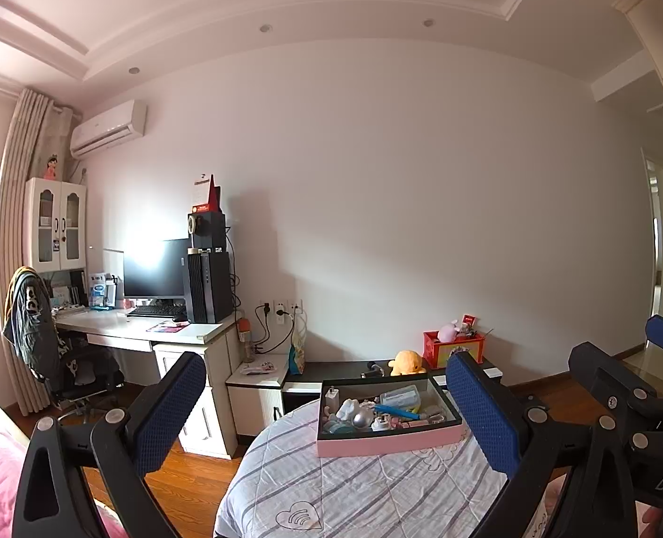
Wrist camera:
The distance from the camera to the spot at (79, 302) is 6 ft.
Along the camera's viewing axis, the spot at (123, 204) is 6 ft out.
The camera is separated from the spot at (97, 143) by 5 ft.
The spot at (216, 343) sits 4 ft from the camera.
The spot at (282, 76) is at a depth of 5 ft.
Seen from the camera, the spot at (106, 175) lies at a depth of 6 ft.
